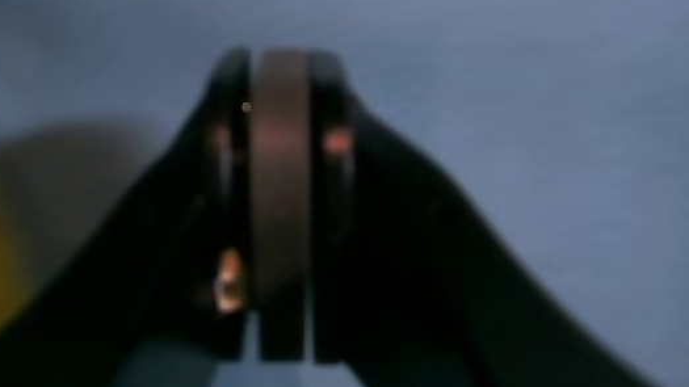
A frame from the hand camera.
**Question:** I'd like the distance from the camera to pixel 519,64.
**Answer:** 0.154 m.

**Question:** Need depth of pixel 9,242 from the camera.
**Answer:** 0.145 m.

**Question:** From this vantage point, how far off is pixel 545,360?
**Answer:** 0.064 m.

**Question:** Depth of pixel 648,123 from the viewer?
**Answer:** 0.156 m.

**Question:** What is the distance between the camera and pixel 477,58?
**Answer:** 0.154 m.

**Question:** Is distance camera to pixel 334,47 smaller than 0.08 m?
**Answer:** Nope.

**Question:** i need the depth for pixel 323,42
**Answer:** 0.152 m.

